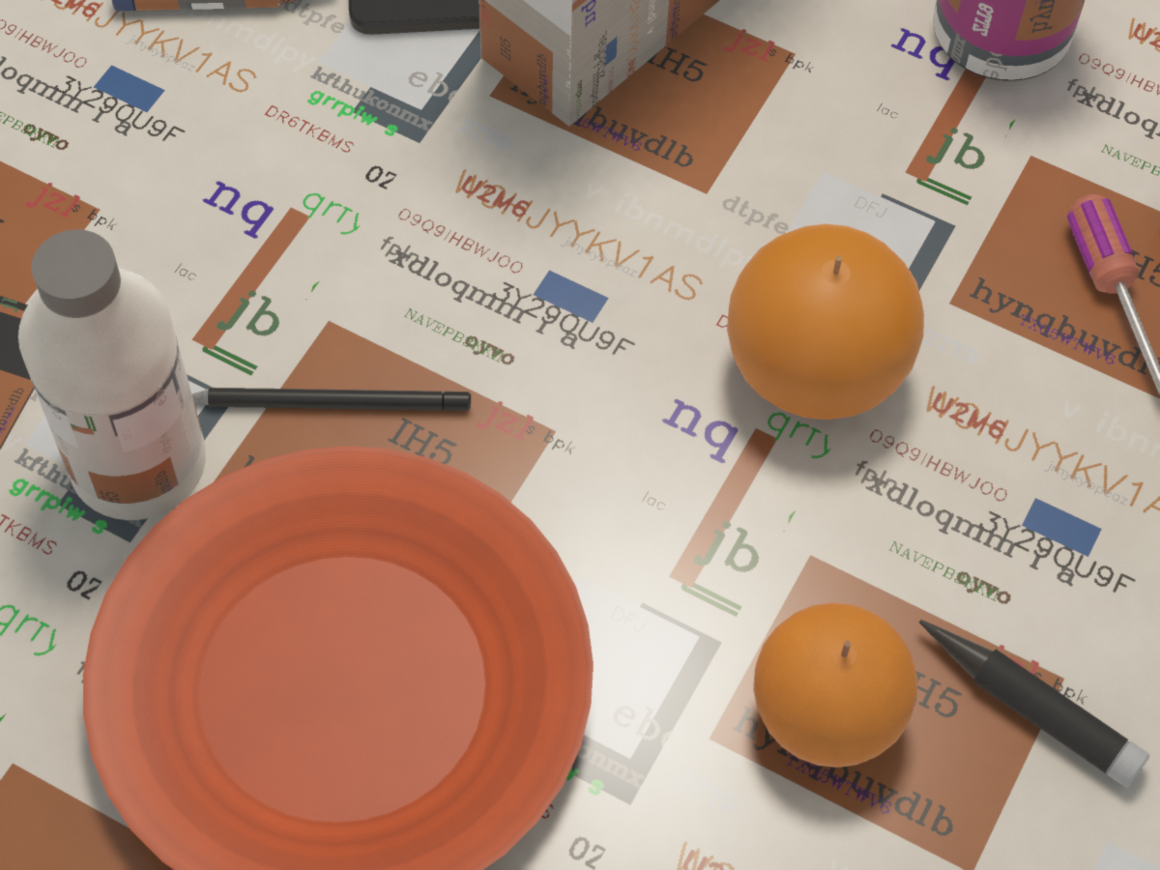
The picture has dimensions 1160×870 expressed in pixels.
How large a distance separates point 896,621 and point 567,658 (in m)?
0.137

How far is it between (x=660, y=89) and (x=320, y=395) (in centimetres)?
22.6

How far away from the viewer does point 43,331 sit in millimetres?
816

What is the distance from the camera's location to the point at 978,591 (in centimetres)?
90.5

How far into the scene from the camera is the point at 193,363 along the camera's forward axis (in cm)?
95.1

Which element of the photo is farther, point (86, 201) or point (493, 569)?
point (86, 201)

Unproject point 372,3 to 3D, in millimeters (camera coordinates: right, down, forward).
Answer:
(-98, -203, 1039)

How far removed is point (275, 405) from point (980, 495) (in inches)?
11.81

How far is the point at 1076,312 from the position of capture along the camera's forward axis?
97.2cm

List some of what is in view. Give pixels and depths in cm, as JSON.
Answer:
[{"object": "bottle", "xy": [110, 380], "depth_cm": 82.2}, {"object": "screwdriver", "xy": [1110, 261], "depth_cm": 96.2}]

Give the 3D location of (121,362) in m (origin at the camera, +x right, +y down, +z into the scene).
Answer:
(-0.170, -0.027, 0.821)

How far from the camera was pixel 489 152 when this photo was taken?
39.71 inches

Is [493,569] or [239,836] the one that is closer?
[239,836]

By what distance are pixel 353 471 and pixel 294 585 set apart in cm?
5.3

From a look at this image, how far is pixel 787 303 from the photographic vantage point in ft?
2.914

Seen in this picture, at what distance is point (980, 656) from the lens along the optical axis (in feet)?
2.871

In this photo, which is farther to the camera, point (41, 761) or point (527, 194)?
point (527, 194)

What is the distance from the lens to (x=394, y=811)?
0.850 metres
